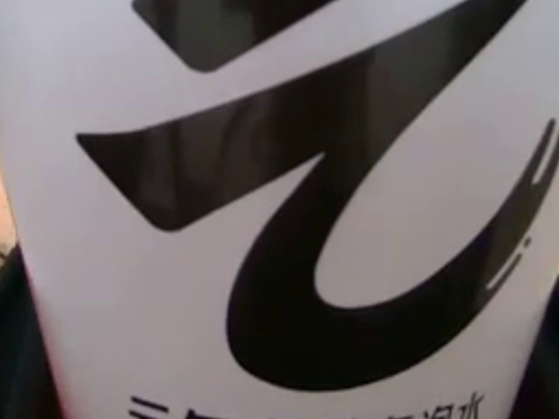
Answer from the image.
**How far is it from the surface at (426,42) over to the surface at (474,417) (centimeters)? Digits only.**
4.3

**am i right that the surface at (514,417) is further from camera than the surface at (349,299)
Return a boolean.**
True

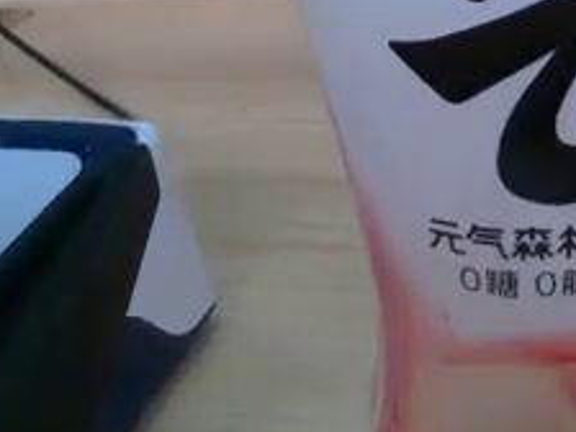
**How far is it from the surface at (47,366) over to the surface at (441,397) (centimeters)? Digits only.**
5.9

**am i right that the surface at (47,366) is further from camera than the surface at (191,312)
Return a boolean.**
False

